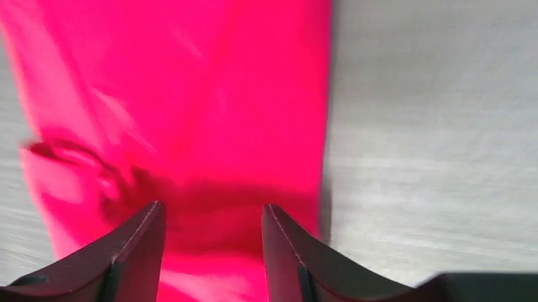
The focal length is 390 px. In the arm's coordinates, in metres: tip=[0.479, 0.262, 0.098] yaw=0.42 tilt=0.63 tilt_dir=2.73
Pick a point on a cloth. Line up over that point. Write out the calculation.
Cloth: pixel (168, 51)
Where the gripper would land: (271, 145)
Offset right in the picture ≈ -0.061 m
Offset up in the picture ≈ 0.043 m
Picture right, in the arm's axes = (cos(yaw), sin(yaw)) = (cos(0.42), sin(0.42)) = (0.913, 0.408)
Picture up, in the arm's axes = (-sin(yaw), cos(yaw)) = (-0.408, 0.913)
Move = offset right × picture right + offset up × picture up = -0.061 × (0.913, 0.408) + 0.043 × (-0.408, 0.913) = (-0.073, 0.014) m
Target = tip + move = (0.479, 0.262) + (-0.073, 0.014) = (0.406, 0.276) m
Distance to move = √((-0.073)² + 0.014²) = 0.074 m
Lined up before the move (within 0.02 m)? 0.074 ≥ 0.02, so no
